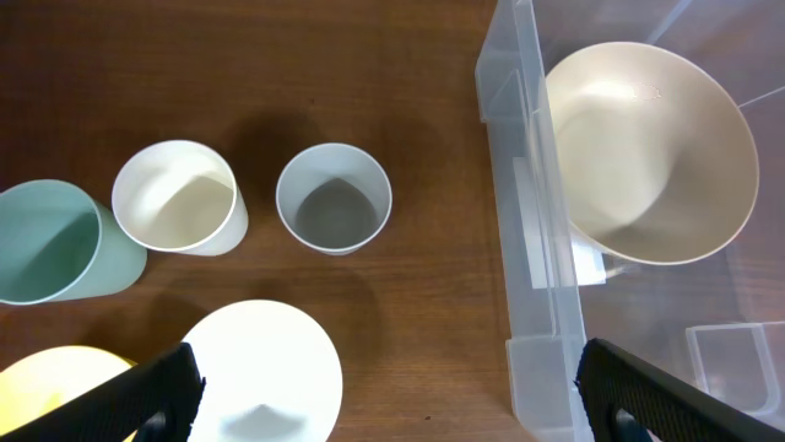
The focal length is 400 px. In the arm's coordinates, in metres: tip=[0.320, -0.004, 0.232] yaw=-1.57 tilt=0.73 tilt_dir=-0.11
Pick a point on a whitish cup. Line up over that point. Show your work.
Whitish cup: pixel (178, 206)
Spot straight below the gripper: (363, 341)
Gap right in the image ≈ -0.153 m
Gap up in the image ≈ 0.103 m
Image right, in the arm's axes = (cos(yaw), sin(yaw)) = (cos(-1.57), sin(-1.57)) = (0.001, -1.000)
Image up, in the arm's axes = (-sin(yaw), cos(yaw)) = (1.000, 0.001)
Move = gap right · image right + gap up · image up = -0.153 · (0.001, -1.000) + 0.103 · (1.000, 0.001) = (0.103, 0.153) m
Target = tip + move = (0.320, -0.004) + (0.103, 0.153) = (0.423, 0.149) m
Distance to move = √(0.103² + 0.153²) = 0.184 m
Lined up to begin with (within 0.02 m)? 0.184 ≥ 0.02, so no
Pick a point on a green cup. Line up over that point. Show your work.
Green cup: pixel (71, 258)
Spot straight below the gripper: (363, 341)
Gap right in the image ≈ -0.231 m
Gap up in the image ≈ 0.059 m
Image right, in the arm's axes = (cos(yaw), sin(yaw)) = (cos(-1.57), sin(-1.57)) = (0.001, -1.000)
Image up, in the arm's axes = (-sin(yaw), cos(yaw)) = (1.000, 0.001)
Move = gap right · image right + gap up · image up = -0.231 · (0.001, -1.000) + 0.059 · (1.000, 0.001) = (0.059, 0.231) m
Target = tip + move = (0.320, -0.004) + (0.059, 0.231) = (0.379, 0.227) m
Distance to move = √(0.059² + 0.231²) = 0.238 m
Lined up to begin with (within 0.02 m)? 0.238 ≥ 0.02, so no
